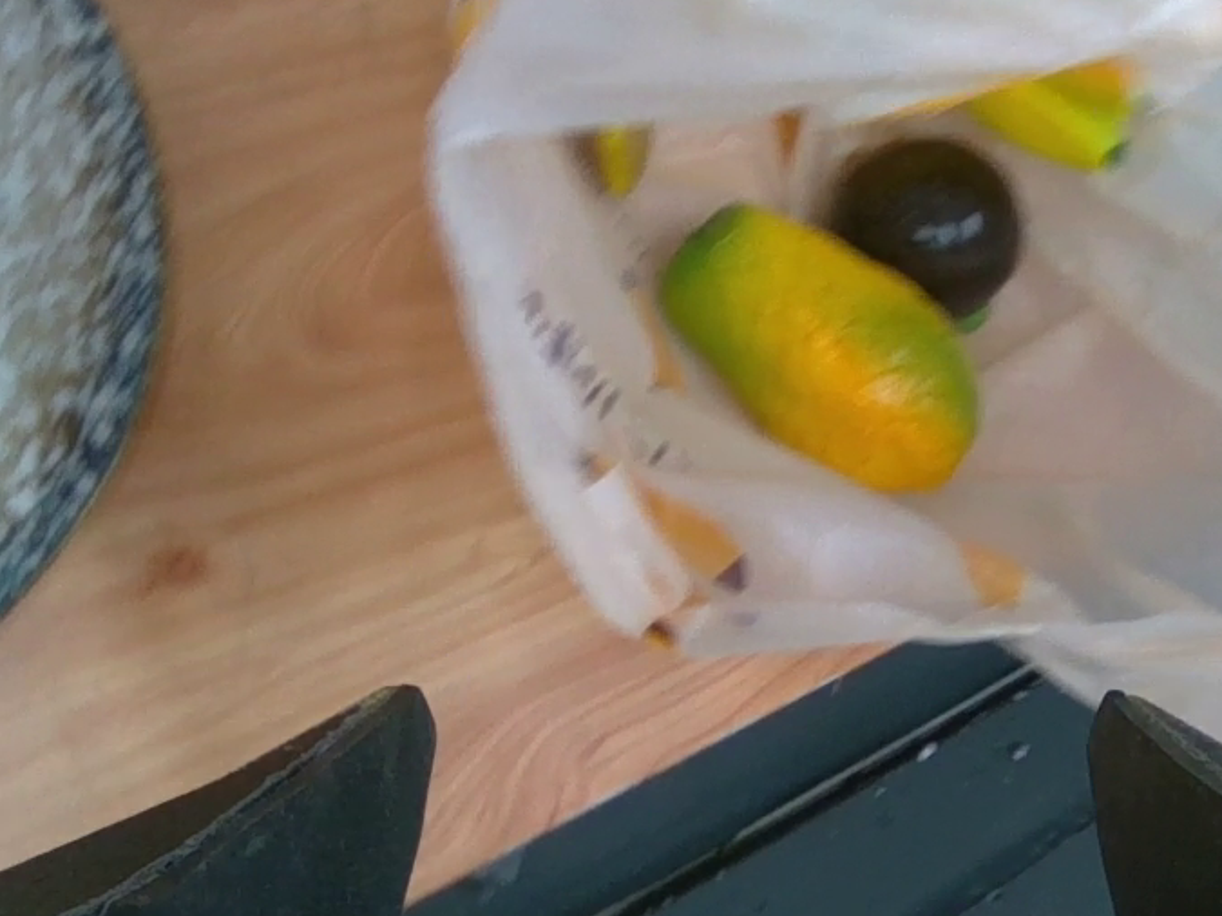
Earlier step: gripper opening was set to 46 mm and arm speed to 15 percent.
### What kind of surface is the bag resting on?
The bag is resting on a light wooden surface with visible grain.

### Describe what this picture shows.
An open, whitish plastic bag holding a yellow-green oval fruit, a dark round one and other yellow items sits on a wooden surface beside a speckled round object, with dark gripper fingers at the bottom edge.

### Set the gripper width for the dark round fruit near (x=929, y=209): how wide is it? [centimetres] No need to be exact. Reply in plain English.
That'd be about 6 cm.

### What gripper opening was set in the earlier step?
46 mm

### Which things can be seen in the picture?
Plastic bag, fruit-like items, part of a speckled round object, gripper fingers

